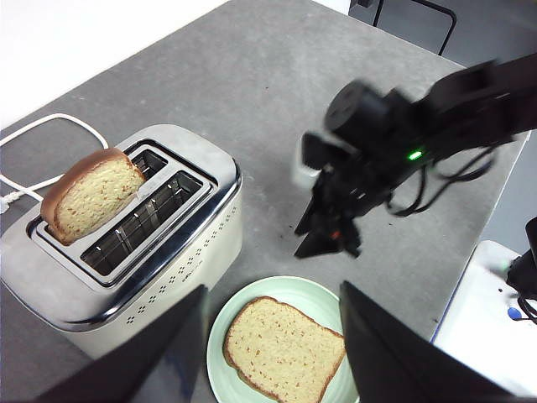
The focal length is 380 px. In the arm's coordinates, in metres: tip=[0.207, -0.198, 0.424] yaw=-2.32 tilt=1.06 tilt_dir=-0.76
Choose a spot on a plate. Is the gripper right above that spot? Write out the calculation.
Plate: pixel (304, 294)
Spot straight below the gripper: below the picture
Offset right in the picture ≈ 0.047 m
Offset up in the picture ≈ 0.196 m
Picture right, in the arm's axes = (cos(yaw), sin(yaw)) = (cos(-2.32), sin(-2.32)) = (-0.681, -0.732)
Picture up, in the arm's axes = (-sin(yaw), cos(yaw)) = (0.732, -0.681)
Move = offset right × picture right + offset up × picture up = 0.047 × (-0.681, -0.732) + 0.196 × (0.732, -0.681) = (0.111, -0.168) m
Target = tip + move = (0.207, -0.198) + (0.111, -0.168) = (0.318, -0.366) m
Length of the move = √(0.111² + (-0.168)²) = 0.201 m
Lined up (within 0.02 m)? 0.201 ≥ 0.02, so no
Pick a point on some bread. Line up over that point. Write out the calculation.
Bread: pixel (282, 353)
Spot straight below the gripper: below the picture
Offset right in the picture ≈ 0.012 m
Offset up in the picture ≈ 0.105 m
Picture right, in the arm's axes = (cos(yaw), sin(yaw)) = (cos(-2.32), sin(-2.32)) = (-0.681, -0.732)
Picture up, in the arm's axes = (-sin(yaw), cos(yaw)) = (0.732, -0.681)
Move = offset right × picture right + offset up × picture up = 0.012 × (-0.681, -0.732) + 0.105 × (0.732, -0.681) = (0.069, -0.080) m
Target = tip + move = (0.207, -0.198) + (0.069, -0.080) = (0.276, -0.278) m
Length of the move = √(0.069² + (-0.080)²) = 0.106 m
Lined up to begin with (within 0.02 m)? 0.106 ≥ 0.02, so no
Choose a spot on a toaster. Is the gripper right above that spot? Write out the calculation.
Toaster: pixel (99, 287)
Spot straight below the gripper: below the picture
Offset right in the picture ≈ -0.159 m
Offset up in the picture ≈ 0.109 m
Picture right, in the arm's axes = (cos(yaw), sin(yaw)) = (cos(-2.32), sin(-2.32)) = (-0.681, -0.732)
Picture up, in the arm's axes = (-sin(yaw), cos(yaw)) = (0.732, -0.681)
Move = offset right × picture right + offset up × picture up = -0.159 × (-0.681, -0.732) + 0.109 × (0.732, -0.681) = (0.188, 0.042) m
Target = tip + move = (0.207, -0.198) + (0.188, 0.042) = (0.395, -0.156) m
Length of the move = √(0.188² + 0.042²) = 0.193 m
Lined up (within 0.02 m)? 0.193 ≥ 0.02, so no
